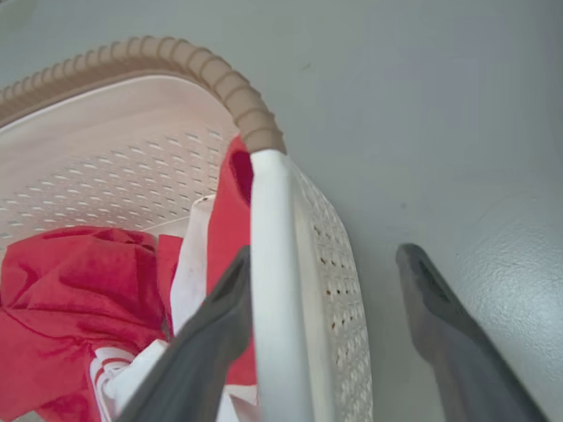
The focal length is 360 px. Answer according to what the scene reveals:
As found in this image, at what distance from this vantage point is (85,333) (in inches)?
7.82

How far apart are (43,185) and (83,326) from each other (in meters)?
0.082

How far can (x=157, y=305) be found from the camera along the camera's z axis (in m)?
0.225

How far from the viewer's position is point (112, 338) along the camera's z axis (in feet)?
0.671

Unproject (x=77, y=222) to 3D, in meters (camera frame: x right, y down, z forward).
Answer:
(-0.127, 0.008, 0.232)

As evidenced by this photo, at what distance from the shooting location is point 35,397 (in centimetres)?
20.7

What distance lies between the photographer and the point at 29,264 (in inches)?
8.49

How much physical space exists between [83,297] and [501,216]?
235mm

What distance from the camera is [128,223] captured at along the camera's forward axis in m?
0.241

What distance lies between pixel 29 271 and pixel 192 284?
100 millimetres

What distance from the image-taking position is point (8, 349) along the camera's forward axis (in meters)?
0.204

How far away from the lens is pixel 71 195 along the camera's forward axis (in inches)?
8.56

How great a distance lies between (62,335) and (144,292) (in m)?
0.046

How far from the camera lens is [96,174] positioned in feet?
0.668

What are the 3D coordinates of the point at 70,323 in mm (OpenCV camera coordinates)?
(-114, 61, 198)

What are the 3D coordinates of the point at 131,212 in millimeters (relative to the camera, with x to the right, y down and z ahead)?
(-94, 1, 232)

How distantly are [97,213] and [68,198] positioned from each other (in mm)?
17
